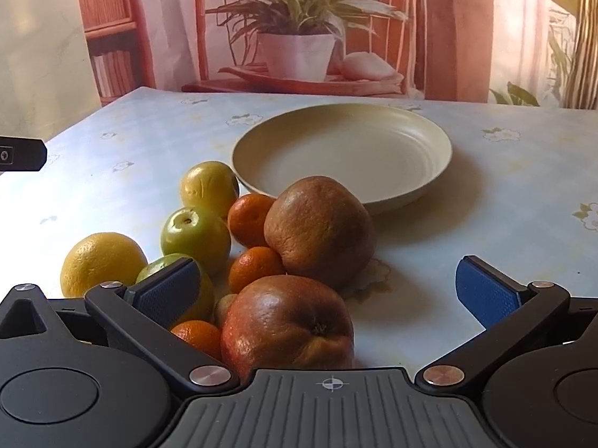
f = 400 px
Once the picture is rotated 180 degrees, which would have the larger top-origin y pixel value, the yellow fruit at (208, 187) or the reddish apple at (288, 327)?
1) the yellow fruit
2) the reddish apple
1
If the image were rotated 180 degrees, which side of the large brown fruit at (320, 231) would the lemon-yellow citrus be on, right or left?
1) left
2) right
2
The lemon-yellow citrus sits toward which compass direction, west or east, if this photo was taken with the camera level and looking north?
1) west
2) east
1
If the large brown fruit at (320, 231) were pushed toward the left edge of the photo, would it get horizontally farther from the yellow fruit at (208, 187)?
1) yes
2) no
2
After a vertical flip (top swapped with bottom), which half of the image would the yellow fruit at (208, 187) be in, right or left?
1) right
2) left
2
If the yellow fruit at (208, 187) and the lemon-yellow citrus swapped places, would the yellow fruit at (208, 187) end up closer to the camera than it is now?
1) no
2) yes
2
